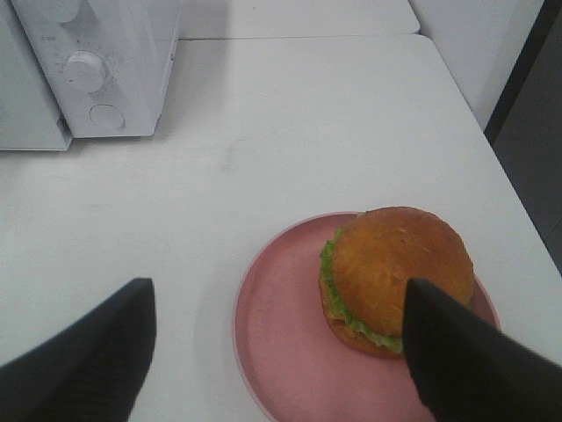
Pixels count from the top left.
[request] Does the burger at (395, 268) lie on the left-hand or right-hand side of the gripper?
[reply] The answer is right.
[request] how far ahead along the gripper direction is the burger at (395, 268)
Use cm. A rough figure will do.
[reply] I'd say 15 cm.
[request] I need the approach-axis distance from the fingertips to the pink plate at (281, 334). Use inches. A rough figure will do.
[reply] Roughly 8 in ahead of the tips.
